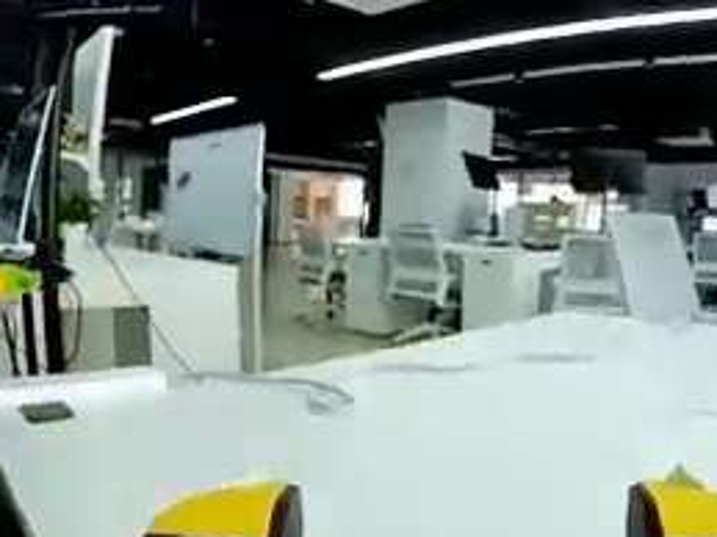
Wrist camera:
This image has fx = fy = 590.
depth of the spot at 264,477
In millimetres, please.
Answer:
~427 mm.
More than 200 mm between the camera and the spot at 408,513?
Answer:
Yep.
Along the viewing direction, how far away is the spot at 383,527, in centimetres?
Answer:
~35.4 cm.
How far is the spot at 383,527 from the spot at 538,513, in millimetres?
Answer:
~107 mm.
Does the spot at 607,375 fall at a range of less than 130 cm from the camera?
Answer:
Yep.
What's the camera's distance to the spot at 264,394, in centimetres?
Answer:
~64.1 cm.
